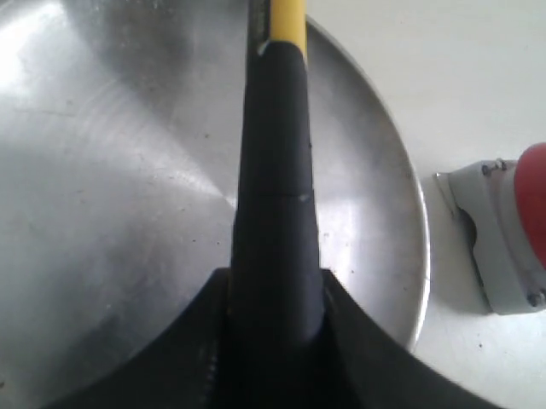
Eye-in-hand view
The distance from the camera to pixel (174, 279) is 0.15m.
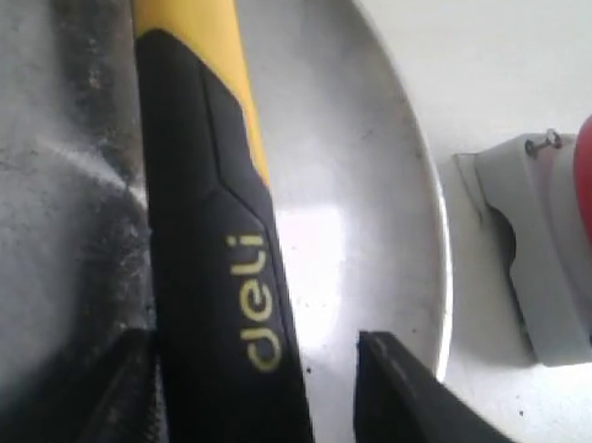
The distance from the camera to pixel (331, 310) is 0.17m.
